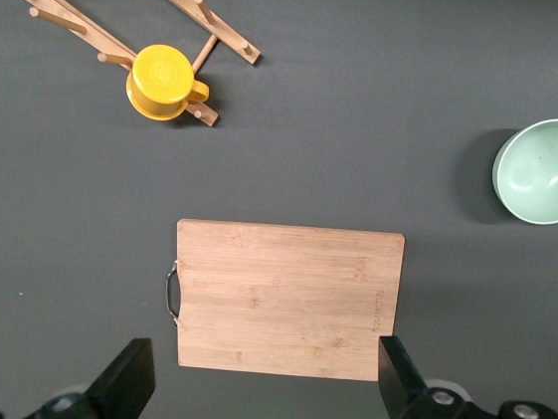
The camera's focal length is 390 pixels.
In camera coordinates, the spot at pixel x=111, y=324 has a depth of 0.614 meters.
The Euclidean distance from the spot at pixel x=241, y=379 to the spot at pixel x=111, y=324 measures 0.223 meters.
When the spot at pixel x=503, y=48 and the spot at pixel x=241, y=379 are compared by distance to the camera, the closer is the spot at pixel x=503, y=48.
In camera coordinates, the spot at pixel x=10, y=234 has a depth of 0.596 meters.
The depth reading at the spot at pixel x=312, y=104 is 0.534 meters.
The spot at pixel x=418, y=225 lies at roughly 0.554 meters from the camera.
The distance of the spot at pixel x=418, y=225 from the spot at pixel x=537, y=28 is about 0.301 meters.
